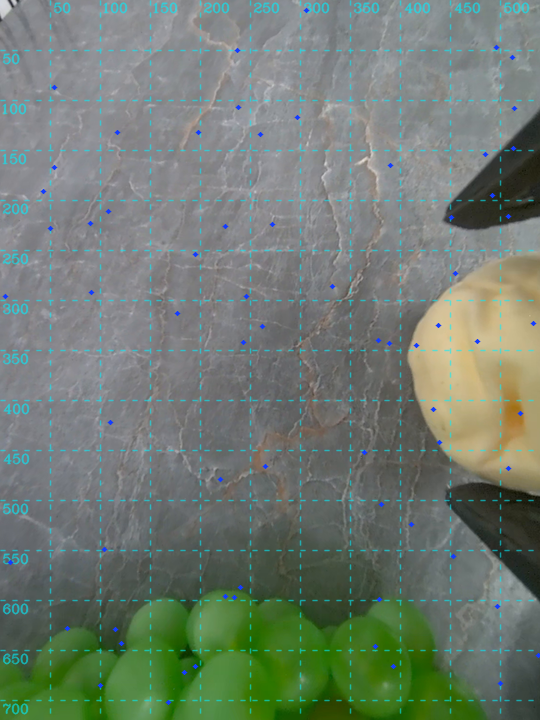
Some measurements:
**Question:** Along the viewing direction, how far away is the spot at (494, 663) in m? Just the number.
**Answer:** 0.106

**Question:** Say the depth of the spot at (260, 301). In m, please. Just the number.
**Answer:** 0.149

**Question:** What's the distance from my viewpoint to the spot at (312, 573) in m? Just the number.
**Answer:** 0.119

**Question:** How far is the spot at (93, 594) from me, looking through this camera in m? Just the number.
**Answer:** 0.126

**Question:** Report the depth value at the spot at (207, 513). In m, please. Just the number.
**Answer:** 0.129

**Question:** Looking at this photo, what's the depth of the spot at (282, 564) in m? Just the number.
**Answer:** 0.121

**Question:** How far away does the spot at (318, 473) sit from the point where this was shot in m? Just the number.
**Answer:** 0.127

